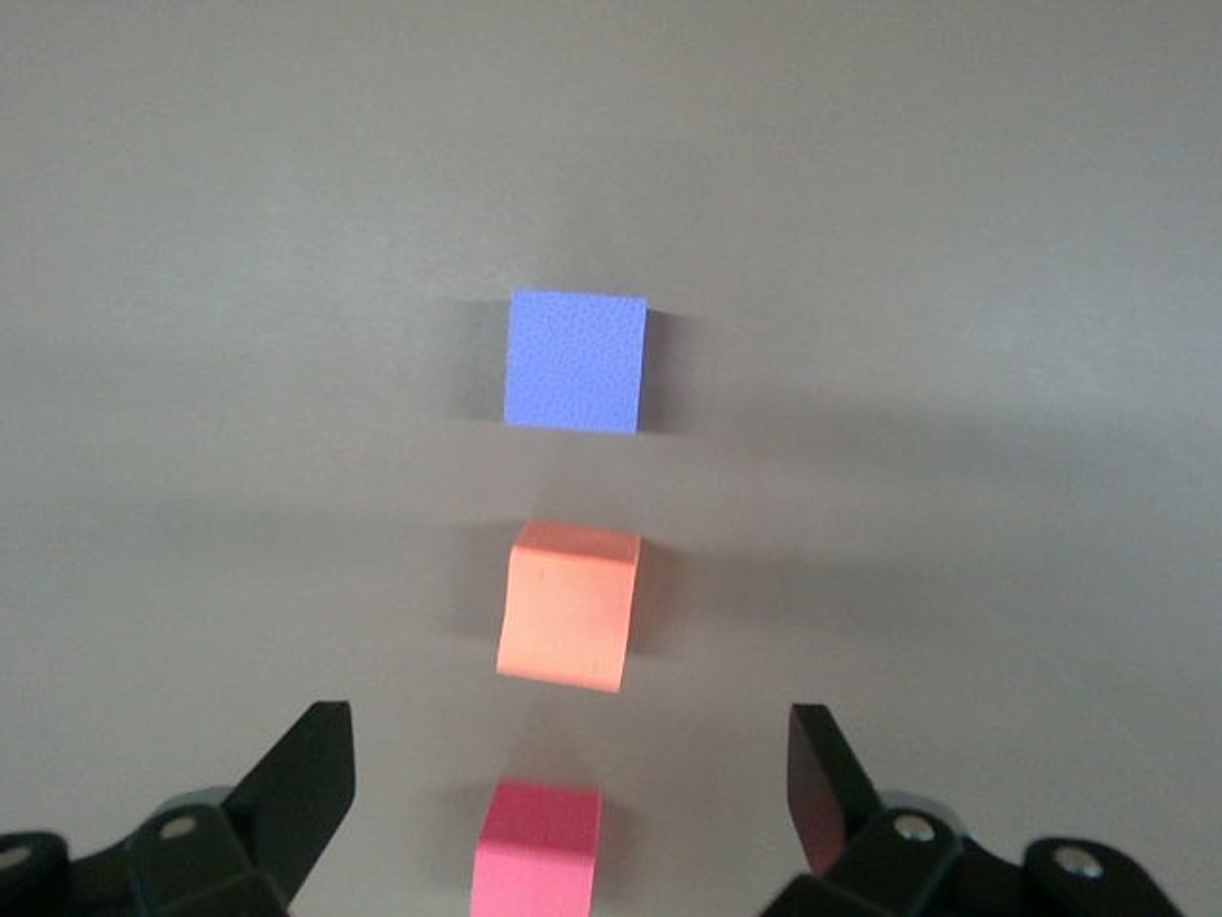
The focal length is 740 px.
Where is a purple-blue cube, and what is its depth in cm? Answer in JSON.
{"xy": [577, 360], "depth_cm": 32.8}
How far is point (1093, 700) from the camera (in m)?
0.406
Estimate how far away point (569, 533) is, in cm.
38.4
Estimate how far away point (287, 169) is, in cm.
37.6
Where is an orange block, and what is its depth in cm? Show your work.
Location: (568, 606)
Edge pixels: (507, 596), (630, 613)
Span in pixels = √((630 - 507)² + (613 - 596)²) = 124 px
Real span ≈ 5.7 cm
Depth = focal length × real span / span in pixels = 740 × 5.7 / 124 = 34.0 cm
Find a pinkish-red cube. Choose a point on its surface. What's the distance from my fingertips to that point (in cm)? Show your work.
Where the fingertips would meet: at (570, 746), depth ≈ 16.4 cm
Pinkish-red cube: at (539, 853), depth ≈ 36.9 cm
Forward = object depth - fingertip depth = 36.9 - 16.4 = 20.5 cm
Right of the fingertips ≈ -2.9 cm
Down from the fingertips ≈ 13.1 cm
Distance = √(forward² + right² + down²) = √(20.5² + (-2.9)² + 13.1²) = 24.5 cm
